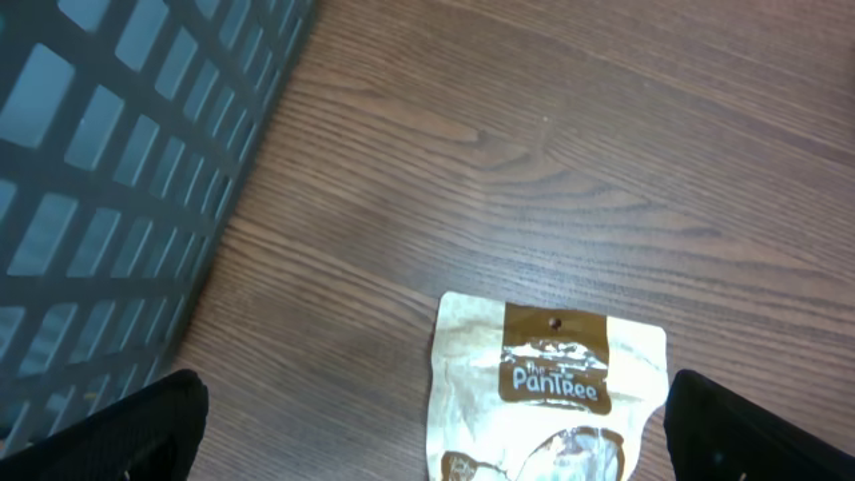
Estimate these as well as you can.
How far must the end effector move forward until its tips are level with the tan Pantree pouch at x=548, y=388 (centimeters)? 13.4 centimeters from the fingertips.
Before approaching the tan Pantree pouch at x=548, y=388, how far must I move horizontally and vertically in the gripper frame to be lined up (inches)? The alignment correction needed for the tan Pantree pouch at x=548, y=388 in the gripper's frame is 3.0 inches to the right and 5.2 inches down.
